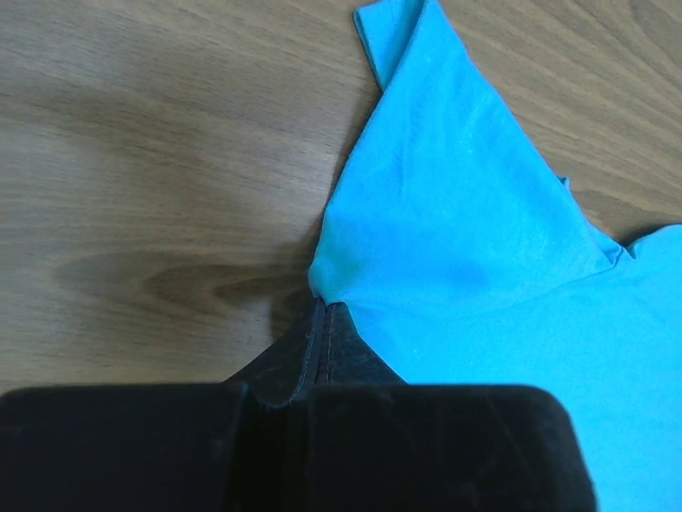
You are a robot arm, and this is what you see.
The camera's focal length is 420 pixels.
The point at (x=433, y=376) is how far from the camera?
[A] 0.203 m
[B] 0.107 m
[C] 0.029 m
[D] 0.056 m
[A]
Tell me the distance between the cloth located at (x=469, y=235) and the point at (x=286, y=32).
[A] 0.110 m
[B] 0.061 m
[A]
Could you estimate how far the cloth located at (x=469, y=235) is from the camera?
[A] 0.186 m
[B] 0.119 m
[A]
